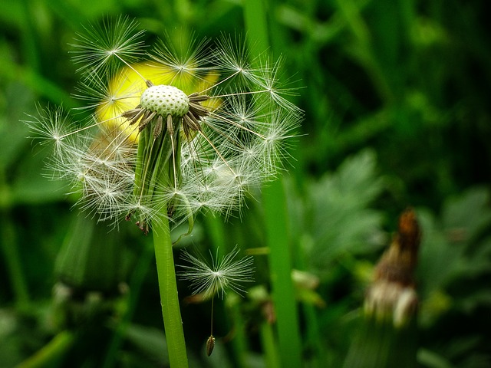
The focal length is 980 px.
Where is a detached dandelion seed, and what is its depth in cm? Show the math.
Pixel: (216, 279)
Edges: (206, 354), (235, 247)
Apparent size = sqrt((235 - 206)**2 + (354 - 247)**2) = 111 px
Actual size ~ 2.0 cm
Distance from the camera = focal length * actual size / apparent size = 980 * 2.0 / 111 = 17.7 cm
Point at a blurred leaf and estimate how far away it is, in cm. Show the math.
Pixel: (344, 210)
Edges: (324, 268), (366, 150)
Apparent size = sqrt((366 - 324)**2 + (268 - 150)**2) = 125 px
Actual size ~ 3.8 cm
Distance from the camera = focal length * actual size / apparent size = 980 * 3.8 / 125 = 29.8 cm
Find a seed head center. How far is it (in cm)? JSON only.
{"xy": [165, 100], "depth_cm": 16.4}
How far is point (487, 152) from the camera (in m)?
0.401
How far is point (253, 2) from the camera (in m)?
0.205
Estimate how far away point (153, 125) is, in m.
0.165
